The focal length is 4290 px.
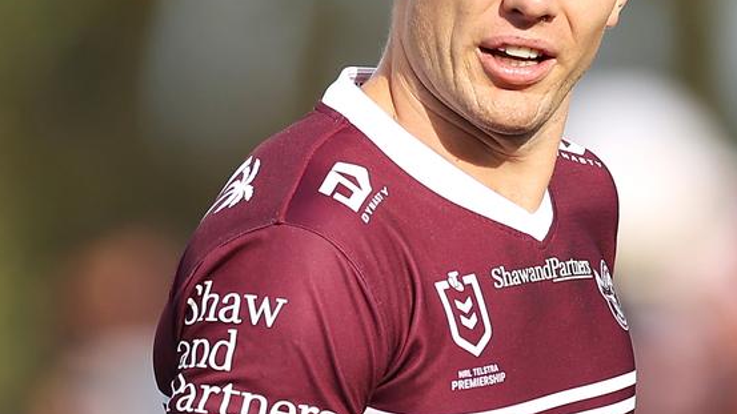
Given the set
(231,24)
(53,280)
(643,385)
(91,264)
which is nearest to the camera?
(643,385)

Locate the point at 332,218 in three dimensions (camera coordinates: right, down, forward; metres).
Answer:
(-0.06, 0.02, 7.26)

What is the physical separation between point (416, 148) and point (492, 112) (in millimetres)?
181

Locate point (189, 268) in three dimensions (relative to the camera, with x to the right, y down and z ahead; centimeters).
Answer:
(-30, 10, 732)

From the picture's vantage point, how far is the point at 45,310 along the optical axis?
41.7 meters

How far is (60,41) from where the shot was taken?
4866 cm

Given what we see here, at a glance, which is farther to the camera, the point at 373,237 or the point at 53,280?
the point at 53,280

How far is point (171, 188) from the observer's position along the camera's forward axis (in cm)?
5069

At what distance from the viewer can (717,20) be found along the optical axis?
2473 inches

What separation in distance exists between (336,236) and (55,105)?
138 ft

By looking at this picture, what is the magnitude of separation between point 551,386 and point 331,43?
46.4 metres

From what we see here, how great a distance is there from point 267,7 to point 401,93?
46.0 m

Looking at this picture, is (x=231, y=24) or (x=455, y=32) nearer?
(x=455, y=32)

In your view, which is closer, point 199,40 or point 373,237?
point 373,237

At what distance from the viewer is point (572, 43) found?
7784 mm

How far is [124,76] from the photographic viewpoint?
5070cm

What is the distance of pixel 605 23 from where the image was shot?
800 centimetres

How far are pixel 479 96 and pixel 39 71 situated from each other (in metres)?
41.1

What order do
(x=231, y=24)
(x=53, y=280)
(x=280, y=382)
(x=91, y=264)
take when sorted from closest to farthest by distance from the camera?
(x=280, y=382) → (x=91, y=264) → (x=53, y=280) → (x=231, y=24)

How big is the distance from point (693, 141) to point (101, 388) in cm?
311

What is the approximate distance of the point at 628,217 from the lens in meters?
18.5

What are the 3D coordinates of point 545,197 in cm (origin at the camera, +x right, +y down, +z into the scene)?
(35, -2, 847)

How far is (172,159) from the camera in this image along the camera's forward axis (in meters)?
51.2
